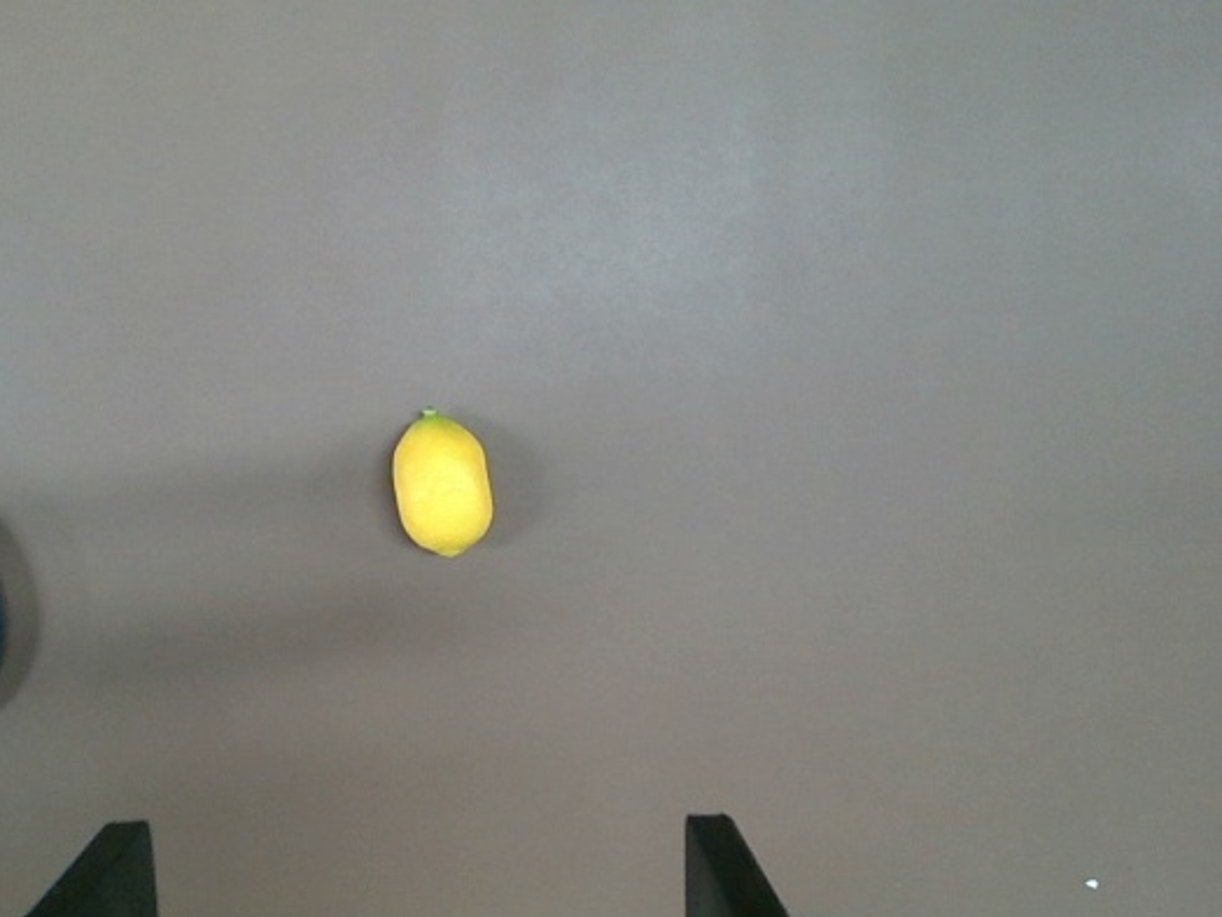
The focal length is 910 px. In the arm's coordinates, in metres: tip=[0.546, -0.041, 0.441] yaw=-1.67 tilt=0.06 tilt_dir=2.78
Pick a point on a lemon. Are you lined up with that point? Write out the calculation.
Lemon: at (441, 486)
Spot straight below the gripper: (466, 492)
Offset right in the picture ≈ -0.015 m
Offset up in the picture ≈ 0.005 m
Picture right, in the arm's axes = (cos(yaw), sin(yaw)) = (cos(-1.67), sin(-1.67)) = (-0.099, -0.995)
Picture up, in the arm's axes = (-sin(yaw), cos(yaw)) = (0.995, -0.099)
Move = offset right × picture right + offset up × picture up = -0.015 × (-0.099, -0.995) + 0.005 × (0.995, -0.099) = (0.006, 0.014) m
New position = tip + move = (0.546, -0.041) + (0.006, 0.014) = (0.552, -0.027) m
Length of the move = √(0.006² + 0.014²) = 0.015 m
Lined up (within 0.02 m)? 0.015 < 0.02, so yes
